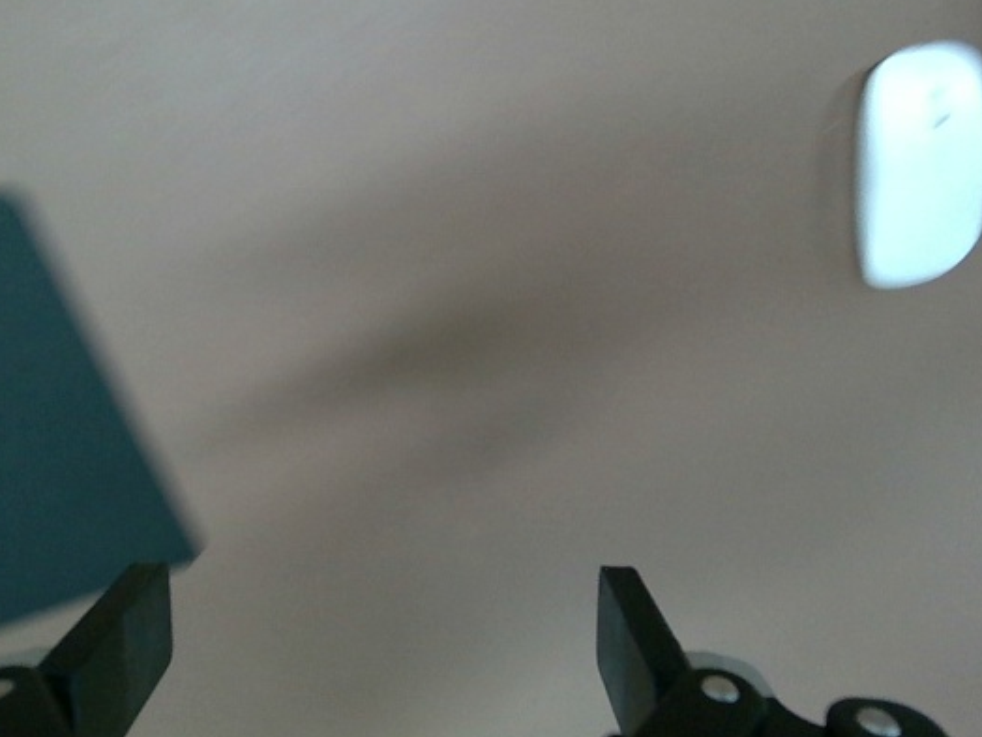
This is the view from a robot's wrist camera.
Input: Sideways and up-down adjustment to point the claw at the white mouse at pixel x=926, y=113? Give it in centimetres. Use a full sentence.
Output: Aiming the tool tip at the white mouse at pixel x=926, y=113 without moving forward requires 23.5 centimetres to the right and 13.6 centimetres up.
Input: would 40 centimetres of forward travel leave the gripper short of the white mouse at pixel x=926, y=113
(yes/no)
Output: No
